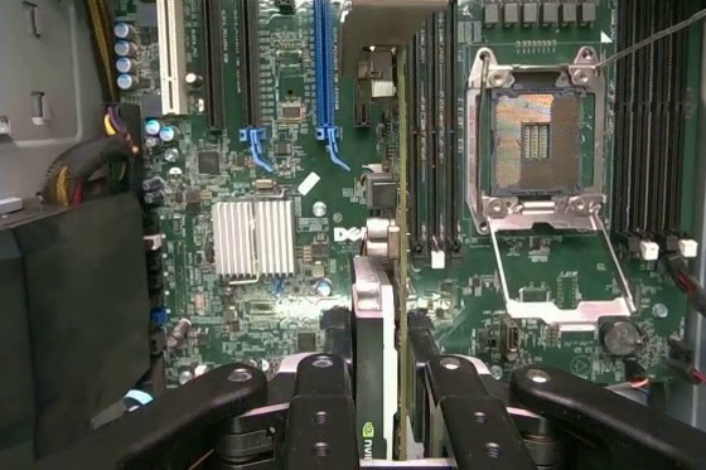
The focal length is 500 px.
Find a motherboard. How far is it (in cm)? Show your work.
Position in the image: (272, 149)
Edges: (143, 125), (694, 124)
Apparent size = sqrt((694 - 143)^2 + (125 - 124)^2) = 551 px
Physical size ≈ 30.4 cm
Depth = focal length * physical size / apparent size = 500 * 30.4 / 551 = 27.6 cm
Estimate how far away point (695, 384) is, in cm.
28.1
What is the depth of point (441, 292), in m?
0.284
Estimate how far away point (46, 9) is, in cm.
22.4
